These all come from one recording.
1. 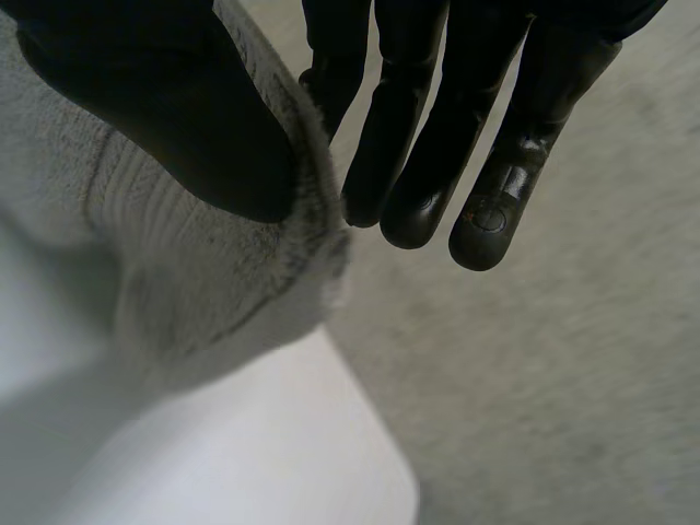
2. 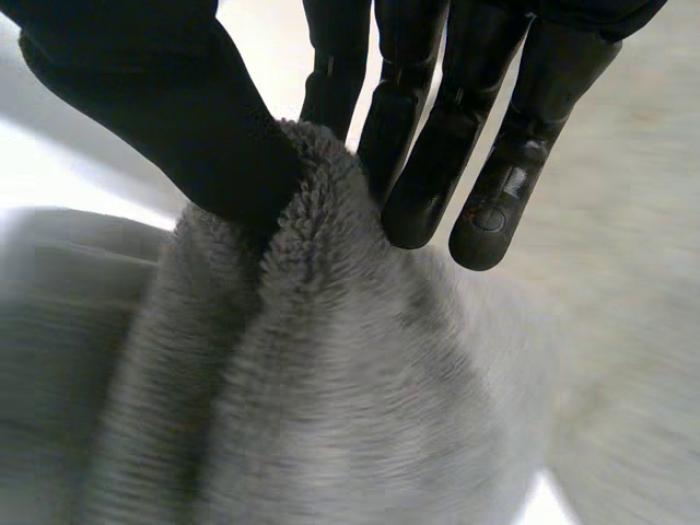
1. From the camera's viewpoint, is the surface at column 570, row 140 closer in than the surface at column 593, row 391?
Nope.
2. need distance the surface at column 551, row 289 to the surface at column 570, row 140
9.5 inches.
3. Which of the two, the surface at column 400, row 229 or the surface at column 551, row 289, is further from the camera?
The surface at column 551, row 289.
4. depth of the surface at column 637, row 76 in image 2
25.3 inches.
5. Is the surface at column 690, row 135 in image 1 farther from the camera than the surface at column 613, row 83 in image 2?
Nope.
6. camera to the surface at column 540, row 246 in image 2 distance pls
25.7 inches.
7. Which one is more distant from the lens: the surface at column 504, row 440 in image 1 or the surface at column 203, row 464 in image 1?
The surface at column 504, row 440 in image 1.
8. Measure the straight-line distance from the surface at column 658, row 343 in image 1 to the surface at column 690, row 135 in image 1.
11.1 inches.
